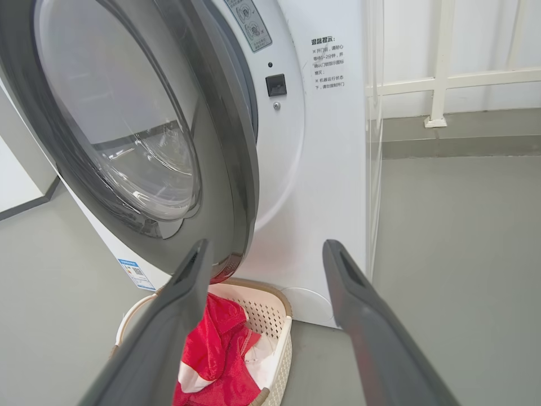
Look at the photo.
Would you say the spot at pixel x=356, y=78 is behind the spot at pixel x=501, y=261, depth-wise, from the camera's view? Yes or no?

no

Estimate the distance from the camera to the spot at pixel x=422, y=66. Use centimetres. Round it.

The spot at pixel x=422, y=66 is at a depth of 116 cm.

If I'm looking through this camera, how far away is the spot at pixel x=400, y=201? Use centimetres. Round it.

The camera sees the spot at pixel x=400, y=201 at a depth of 92 cm.

